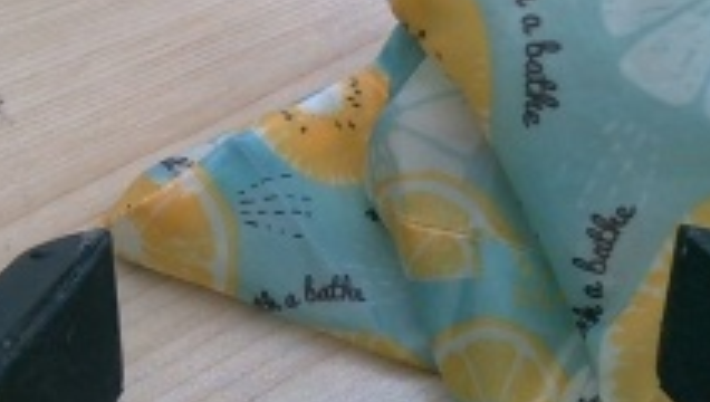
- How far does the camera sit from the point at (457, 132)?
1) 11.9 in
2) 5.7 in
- 2
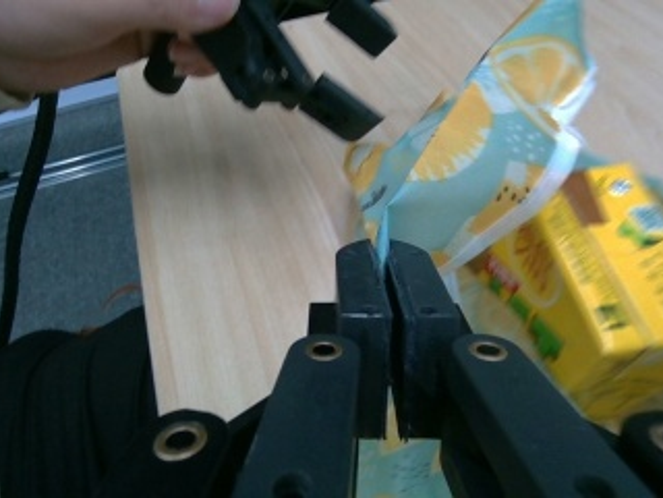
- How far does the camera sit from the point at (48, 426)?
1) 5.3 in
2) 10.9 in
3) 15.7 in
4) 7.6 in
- 2
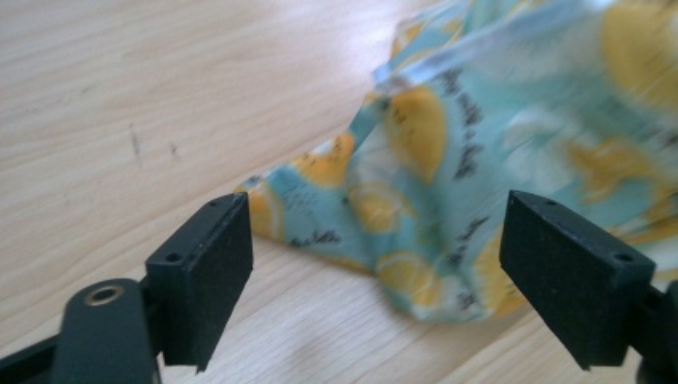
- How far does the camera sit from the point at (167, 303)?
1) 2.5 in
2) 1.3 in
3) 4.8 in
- 1
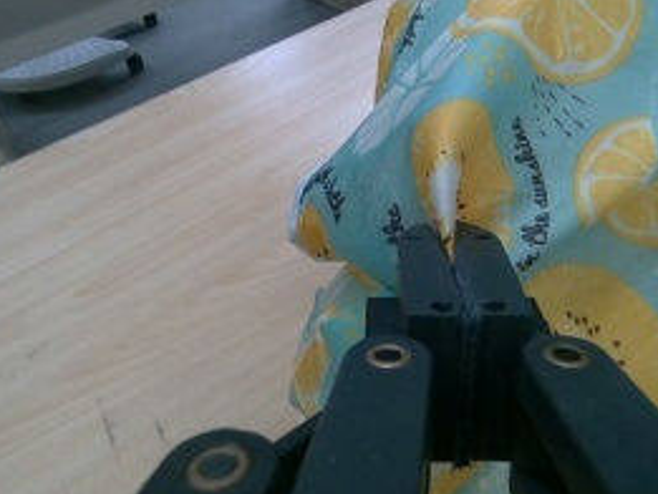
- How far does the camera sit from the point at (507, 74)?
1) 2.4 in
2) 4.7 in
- 2
